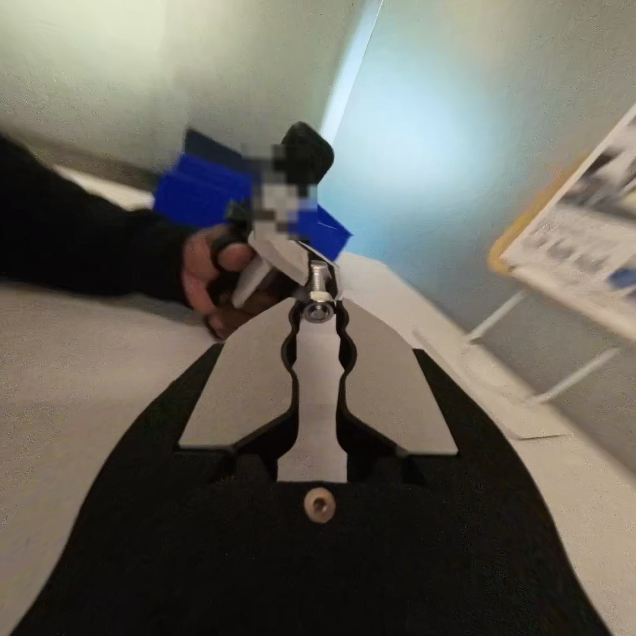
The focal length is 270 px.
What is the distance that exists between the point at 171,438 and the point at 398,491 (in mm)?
51

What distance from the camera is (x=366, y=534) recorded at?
0.147ft

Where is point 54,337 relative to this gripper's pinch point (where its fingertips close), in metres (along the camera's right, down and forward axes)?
(-0.193, 0.025, 0.053)

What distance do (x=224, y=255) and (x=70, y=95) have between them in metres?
1.269

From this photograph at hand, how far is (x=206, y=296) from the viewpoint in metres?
0.237

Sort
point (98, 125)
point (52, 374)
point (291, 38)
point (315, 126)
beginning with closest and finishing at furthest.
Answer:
point (52, 374)
point (98, 125)
point (291, 38)
point (315, 126)

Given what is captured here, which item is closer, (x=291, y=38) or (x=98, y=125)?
(x=98, y=125)

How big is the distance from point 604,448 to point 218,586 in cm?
58.7

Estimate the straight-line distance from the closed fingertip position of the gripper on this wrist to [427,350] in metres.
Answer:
0.345

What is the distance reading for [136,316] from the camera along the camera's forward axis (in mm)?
245

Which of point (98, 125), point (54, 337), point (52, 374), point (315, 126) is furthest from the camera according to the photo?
point (315, 126)

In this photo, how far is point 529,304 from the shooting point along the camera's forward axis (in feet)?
1.645

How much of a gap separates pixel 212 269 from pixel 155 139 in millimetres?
1195

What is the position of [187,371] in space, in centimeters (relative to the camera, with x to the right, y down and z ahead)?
(-4.0, 1.6, 8.1)

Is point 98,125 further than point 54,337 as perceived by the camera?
Yes

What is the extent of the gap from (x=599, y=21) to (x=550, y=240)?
38.8 centimetres

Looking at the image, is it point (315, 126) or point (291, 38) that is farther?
point (315, 126)

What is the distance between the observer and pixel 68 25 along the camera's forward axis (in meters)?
0.814

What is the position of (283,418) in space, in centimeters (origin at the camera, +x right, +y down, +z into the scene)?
(-0.9, 2.6, 6.9)

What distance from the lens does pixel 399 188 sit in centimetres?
83.1

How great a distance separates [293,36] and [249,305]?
1.343 meters

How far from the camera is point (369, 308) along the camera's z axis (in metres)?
0.483

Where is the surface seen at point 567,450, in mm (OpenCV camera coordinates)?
(329, 175, 352)

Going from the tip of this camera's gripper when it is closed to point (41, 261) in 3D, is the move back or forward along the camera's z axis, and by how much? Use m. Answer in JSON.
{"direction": "forward", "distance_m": 0.077}

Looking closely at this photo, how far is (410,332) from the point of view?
46.6cm

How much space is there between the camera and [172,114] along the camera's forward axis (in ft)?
3.361

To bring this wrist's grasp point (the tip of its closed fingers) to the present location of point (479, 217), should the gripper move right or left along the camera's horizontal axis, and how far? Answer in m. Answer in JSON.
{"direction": "right", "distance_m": 0.367}
